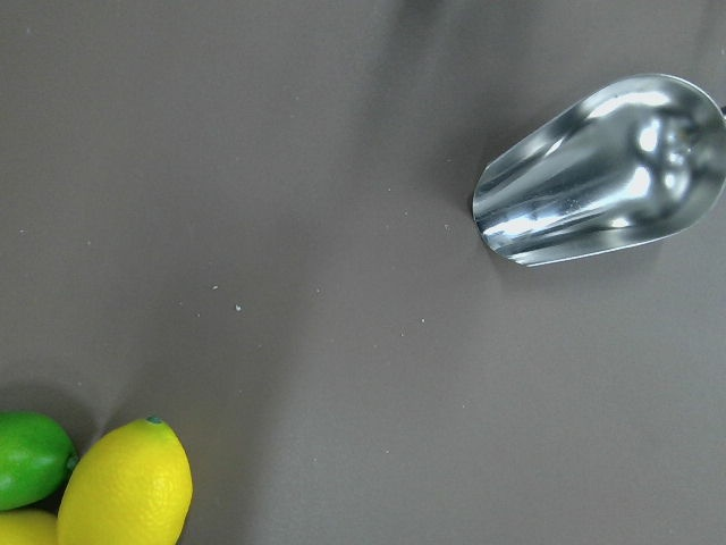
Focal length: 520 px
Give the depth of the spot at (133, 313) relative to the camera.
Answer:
About 332 millimetres
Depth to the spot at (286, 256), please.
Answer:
About 338 millimetres
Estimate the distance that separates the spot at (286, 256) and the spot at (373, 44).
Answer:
About 149 millimetres
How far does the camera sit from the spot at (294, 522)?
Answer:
About 338 millimetres
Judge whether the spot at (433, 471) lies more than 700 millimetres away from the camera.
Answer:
No
